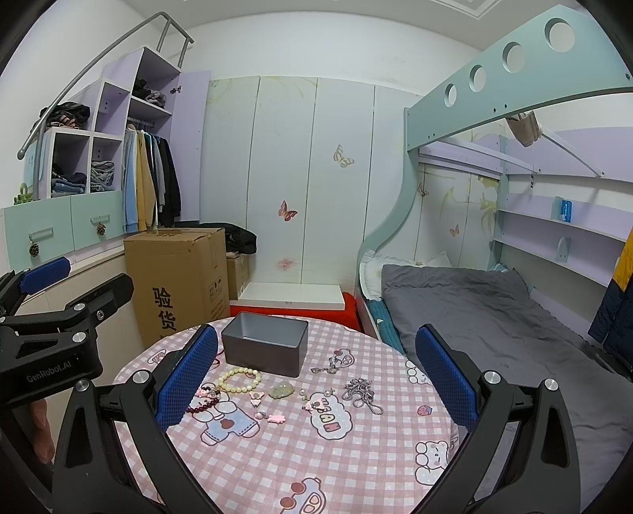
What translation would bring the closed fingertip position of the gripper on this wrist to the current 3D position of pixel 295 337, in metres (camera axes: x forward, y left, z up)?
(0.342, 0.043, -0.124)

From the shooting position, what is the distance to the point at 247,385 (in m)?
0.360

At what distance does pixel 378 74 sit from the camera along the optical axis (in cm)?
133.5

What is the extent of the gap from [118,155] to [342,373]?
1.410 metres

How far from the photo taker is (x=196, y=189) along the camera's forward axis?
1461 millimetres

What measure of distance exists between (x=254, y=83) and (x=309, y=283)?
1.481m

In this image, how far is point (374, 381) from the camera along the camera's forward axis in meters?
0.385

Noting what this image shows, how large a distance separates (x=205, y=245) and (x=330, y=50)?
1574 millimetres

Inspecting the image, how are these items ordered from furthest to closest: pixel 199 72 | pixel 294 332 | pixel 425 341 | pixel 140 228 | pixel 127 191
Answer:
pixel 199 72
pixel 140 228
pixel 127 191
pixel 294 332
pixel 425 341

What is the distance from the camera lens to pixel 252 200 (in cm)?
155.5

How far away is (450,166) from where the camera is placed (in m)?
1.465

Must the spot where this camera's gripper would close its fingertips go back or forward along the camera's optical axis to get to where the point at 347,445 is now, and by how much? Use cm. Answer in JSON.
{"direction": "forward", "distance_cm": 12.3}

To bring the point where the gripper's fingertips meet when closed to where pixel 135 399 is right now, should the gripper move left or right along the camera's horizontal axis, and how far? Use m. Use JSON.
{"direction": "left", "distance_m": 0.057}

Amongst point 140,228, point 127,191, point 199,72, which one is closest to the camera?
point 127,191

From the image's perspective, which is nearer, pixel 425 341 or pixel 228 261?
pixel 425 341

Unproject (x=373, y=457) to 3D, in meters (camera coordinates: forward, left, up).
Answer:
(0.230, -0.073, -0.256)

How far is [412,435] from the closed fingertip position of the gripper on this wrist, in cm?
28.6

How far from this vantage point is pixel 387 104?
1390 millimetres

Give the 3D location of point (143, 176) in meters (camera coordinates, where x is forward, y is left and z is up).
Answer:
(1.021, 0.932, 0.436)

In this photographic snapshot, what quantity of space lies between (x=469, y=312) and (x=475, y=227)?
2.971 ft

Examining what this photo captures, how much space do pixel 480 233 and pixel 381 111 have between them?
3.878ft

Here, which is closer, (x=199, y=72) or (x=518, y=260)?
(x=199, y=72)

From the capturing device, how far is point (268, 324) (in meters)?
0.474

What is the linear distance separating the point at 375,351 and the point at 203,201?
1.513m

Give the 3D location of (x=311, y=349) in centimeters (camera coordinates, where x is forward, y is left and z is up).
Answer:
(47.6, 0.9, -18.8)

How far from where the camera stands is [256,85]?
1344 mm

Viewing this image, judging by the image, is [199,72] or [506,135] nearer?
[199,72]
